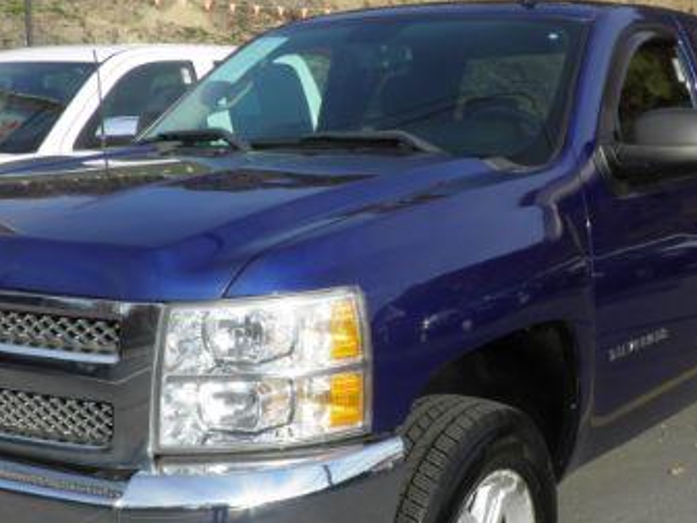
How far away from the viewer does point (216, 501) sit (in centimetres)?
239

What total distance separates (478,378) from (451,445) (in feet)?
1.74

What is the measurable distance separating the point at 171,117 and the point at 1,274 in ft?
6.62

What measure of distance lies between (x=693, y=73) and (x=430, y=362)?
229cm

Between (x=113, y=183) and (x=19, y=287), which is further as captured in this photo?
(x=113, y=183)

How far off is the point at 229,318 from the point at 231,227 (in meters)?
0.26

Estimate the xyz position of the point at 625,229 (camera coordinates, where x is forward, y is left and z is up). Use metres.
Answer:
(3.63, -0.84, 0.10)

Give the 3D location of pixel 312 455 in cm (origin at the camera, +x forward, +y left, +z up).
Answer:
(251, 8, -41)

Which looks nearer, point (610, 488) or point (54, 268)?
point (54, 268)

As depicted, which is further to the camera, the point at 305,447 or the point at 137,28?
the point at 137,28

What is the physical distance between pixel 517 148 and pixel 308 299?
1.35m

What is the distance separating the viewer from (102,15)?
4103 cm

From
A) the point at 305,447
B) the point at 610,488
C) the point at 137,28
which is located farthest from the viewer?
the point at 137,28

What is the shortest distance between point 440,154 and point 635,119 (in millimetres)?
738

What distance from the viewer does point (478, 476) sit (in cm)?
288

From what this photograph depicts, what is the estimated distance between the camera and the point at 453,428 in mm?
2836

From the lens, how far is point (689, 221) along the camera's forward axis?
13.2 ft

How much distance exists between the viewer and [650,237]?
148 inches

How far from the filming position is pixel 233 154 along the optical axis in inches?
148

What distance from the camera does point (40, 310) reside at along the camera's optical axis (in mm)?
2564

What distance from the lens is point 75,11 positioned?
40.9m

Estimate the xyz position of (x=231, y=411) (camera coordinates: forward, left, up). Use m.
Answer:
(2.48, 0.25, -0.32)

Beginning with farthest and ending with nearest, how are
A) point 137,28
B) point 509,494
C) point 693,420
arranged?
point 137,28, point 693,420, point 509,494
